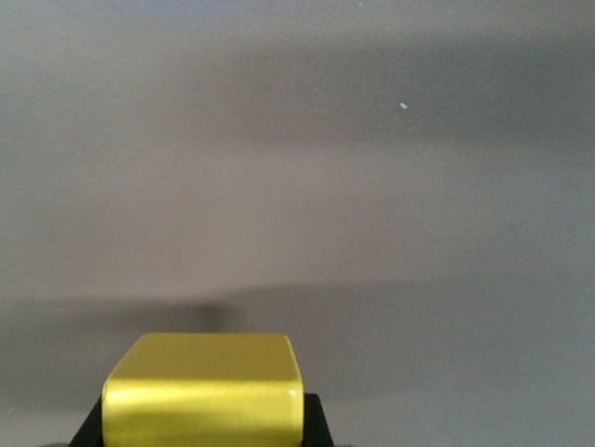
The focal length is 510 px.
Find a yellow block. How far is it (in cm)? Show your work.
Location: (200, 406)
Opposite edges: (105, 443), (300, 443)
Size in pixels = 300 − 105 = 195 px
True size ≈ 5.0 cm
Distance = focal length × true size / size in pixels = 510 × 5.0 / 195 = 13.1 cm
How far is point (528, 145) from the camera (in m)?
0.18
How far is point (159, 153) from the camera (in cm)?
17.4
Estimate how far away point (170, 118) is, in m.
0.17
